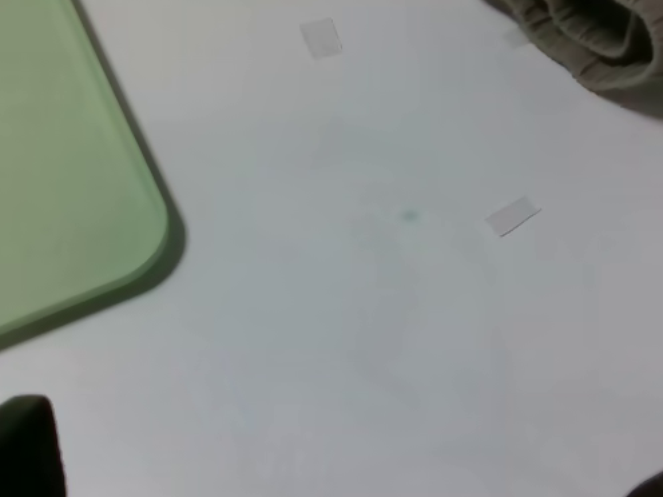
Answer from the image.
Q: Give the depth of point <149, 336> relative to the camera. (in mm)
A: Approximately 383 millimetres.
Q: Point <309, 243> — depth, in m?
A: Approximately 0.407 metres.
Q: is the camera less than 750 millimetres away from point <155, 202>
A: Yes.
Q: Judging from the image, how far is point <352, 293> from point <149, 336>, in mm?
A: Approximately 98 millimetres.
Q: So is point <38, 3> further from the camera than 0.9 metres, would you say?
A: No.
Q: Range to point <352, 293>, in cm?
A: Approximately 39.3 centimetres.
